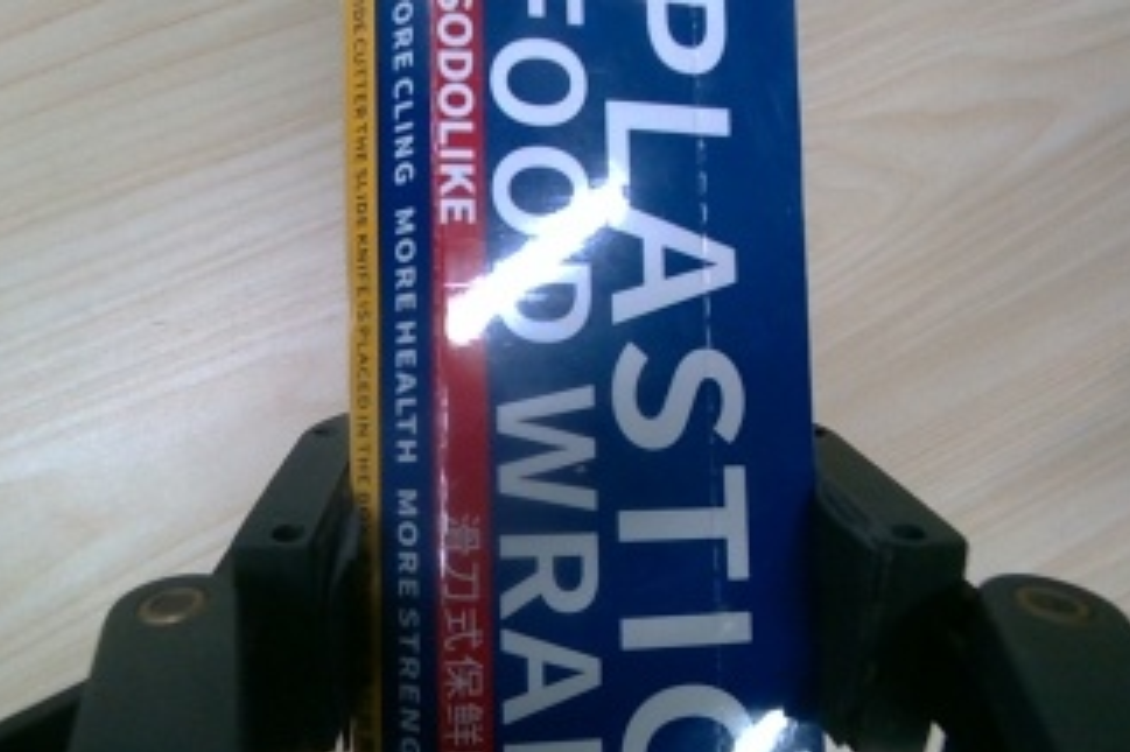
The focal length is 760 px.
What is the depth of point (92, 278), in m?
0.202
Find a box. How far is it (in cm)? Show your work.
Location: (575, 236)
Endpoints: (355, 423), (809, 415)
Span in the image = √((809 − 355)² + (423 − 415)²) = 454 px
Actual span ≈ 5.1 cm
Depth = focal length × actual span ÷ span in the image = 760 × 5.1 ÷ 454 = 8.5 cm
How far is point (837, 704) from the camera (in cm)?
7.9
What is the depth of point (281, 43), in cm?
21.0
